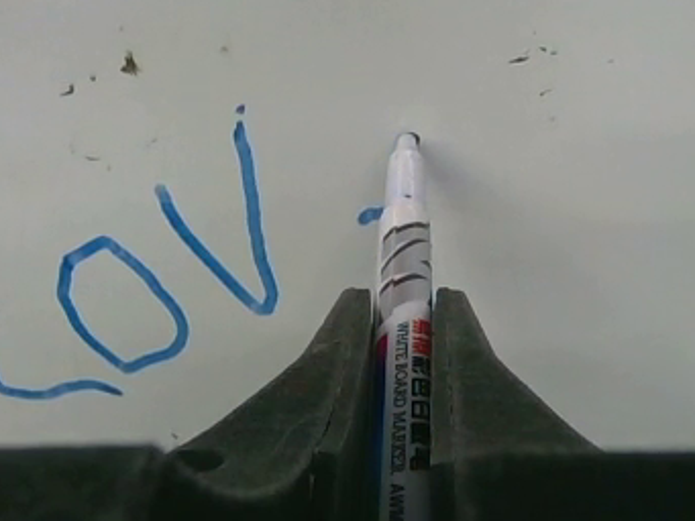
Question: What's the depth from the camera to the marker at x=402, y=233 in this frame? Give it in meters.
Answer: roughly 0.151 metres

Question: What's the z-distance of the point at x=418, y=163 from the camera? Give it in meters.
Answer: roughly 0.174 metres

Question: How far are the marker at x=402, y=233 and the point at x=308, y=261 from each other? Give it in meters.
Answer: roughly 0.051 metres

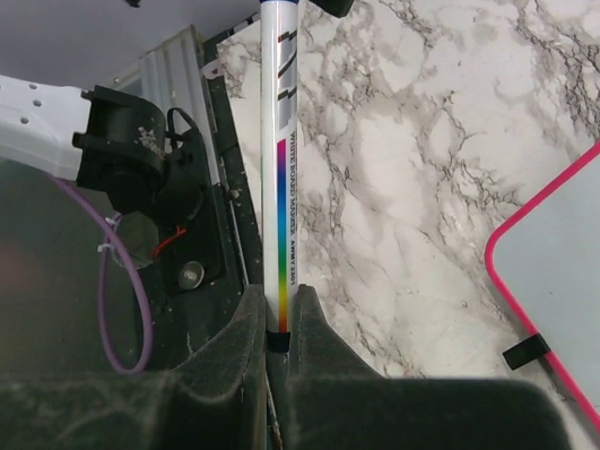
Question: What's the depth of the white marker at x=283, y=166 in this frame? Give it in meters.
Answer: roughly 0.125 metres

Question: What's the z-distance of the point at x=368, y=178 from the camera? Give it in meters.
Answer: roughly 0.414 metres

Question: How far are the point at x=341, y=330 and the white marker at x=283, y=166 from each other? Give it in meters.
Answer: roughly 0.264 metres

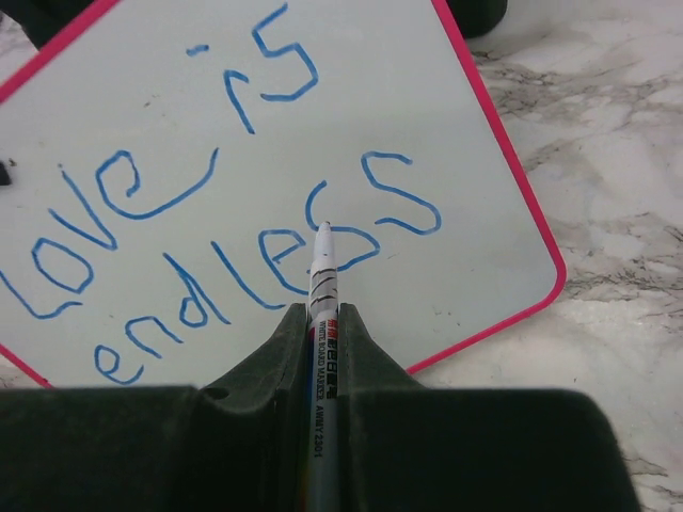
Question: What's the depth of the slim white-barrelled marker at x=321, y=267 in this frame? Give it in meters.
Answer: roughly 0.152 metres

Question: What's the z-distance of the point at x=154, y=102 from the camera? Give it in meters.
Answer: roughly 0.218 metres

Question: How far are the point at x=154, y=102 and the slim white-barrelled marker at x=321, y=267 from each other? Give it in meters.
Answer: roughly 0.141 metres

